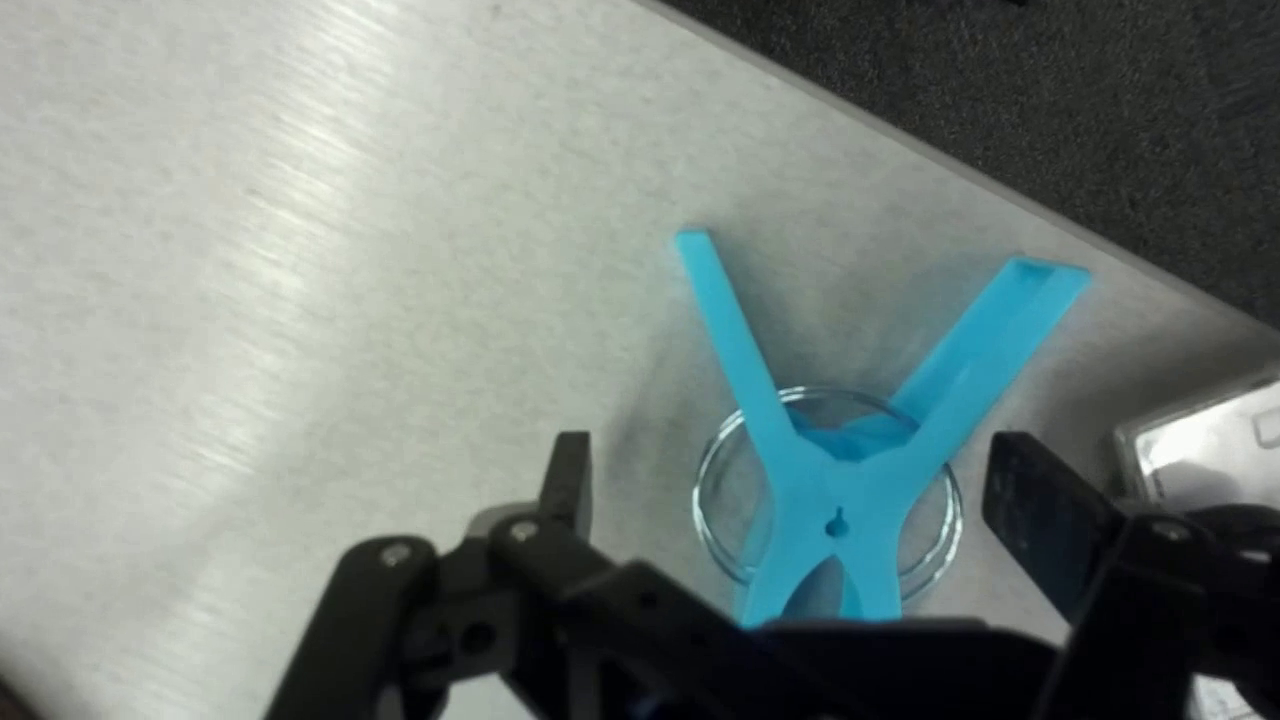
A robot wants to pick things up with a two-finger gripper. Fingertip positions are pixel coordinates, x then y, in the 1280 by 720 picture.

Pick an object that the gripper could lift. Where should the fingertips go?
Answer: [[678, 390], [973, 443]]

